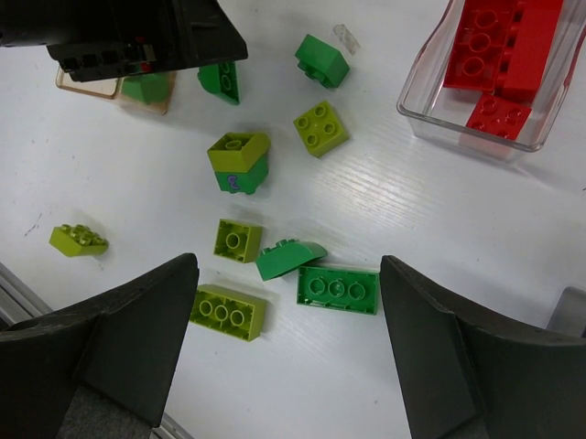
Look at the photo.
camera frame (x right, y forward, z up): where is the lime square relative to the fingertip point, in centimeters?

(2.1, 12.9, 8.8)

